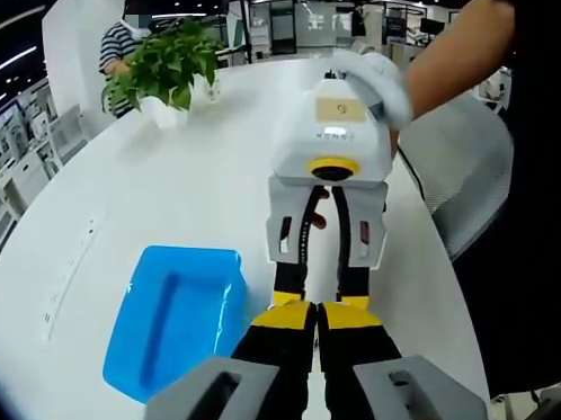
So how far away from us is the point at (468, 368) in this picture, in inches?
5.4 inches
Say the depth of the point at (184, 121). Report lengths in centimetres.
68.1 centimetres
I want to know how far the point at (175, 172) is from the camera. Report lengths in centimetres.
46.2 centimetres
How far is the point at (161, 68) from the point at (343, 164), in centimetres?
63.8 centimetres
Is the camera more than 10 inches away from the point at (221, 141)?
yes
